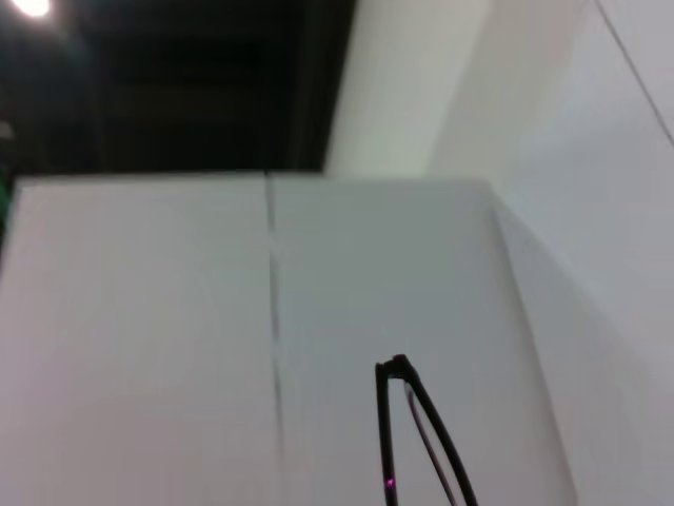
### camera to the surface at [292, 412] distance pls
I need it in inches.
About 29.6 in.

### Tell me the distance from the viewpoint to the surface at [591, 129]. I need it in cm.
I'd estimate 70.7 cm.

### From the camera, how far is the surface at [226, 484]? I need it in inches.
I'd estimate 27.6 in.

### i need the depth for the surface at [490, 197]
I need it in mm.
The camera is 942 mm from the surface at [490, 197].

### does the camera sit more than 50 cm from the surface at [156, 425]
yes

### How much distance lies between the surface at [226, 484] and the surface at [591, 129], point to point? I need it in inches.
Around 22.0 in, point to point.

